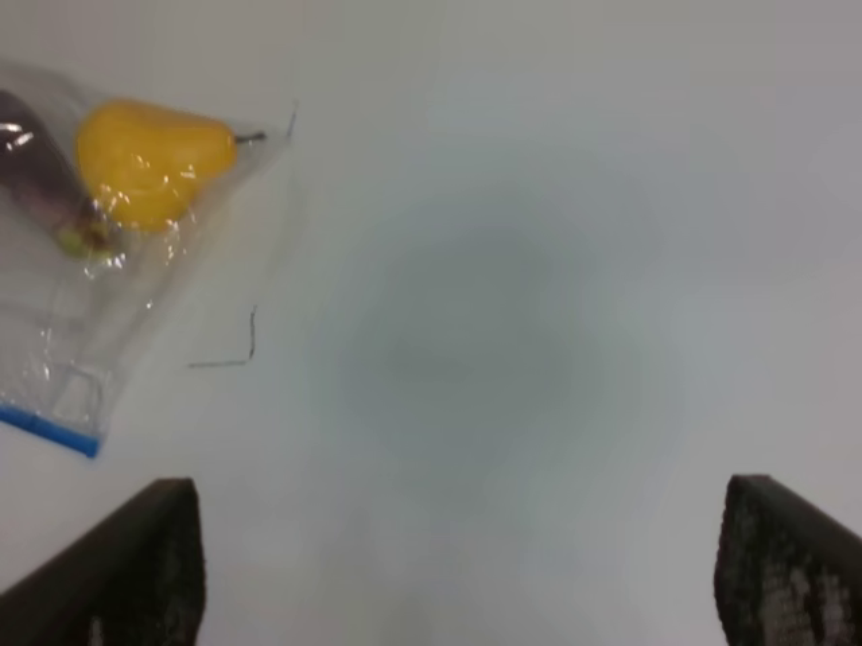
In the photo, the blue strip is found to the left of the gripper.
The forward distance from the fingertips along the gripper's axis to the blue strip is 289 mm.
